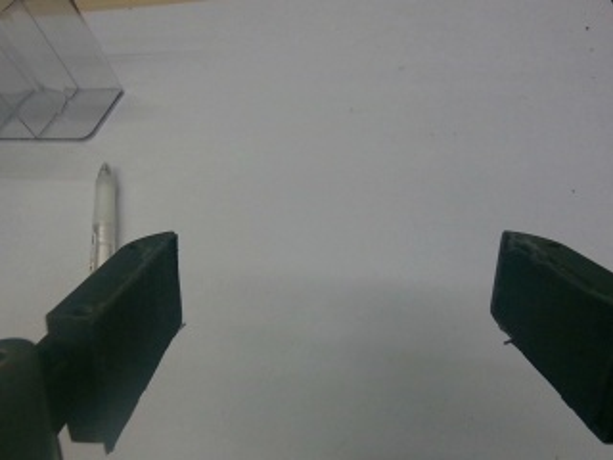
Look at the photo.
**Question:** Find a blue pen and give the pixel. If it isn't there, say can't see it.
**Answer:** can't see it

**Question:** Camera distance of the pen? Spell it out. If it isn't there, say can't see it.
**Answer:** Nine inches

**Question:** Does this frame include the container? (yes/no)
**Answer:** Yes

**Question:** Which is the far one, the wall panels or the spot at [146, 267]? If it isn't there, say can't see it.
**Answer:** can't see it

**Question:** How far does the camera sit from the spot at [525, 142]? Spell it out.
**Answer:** Nine inches

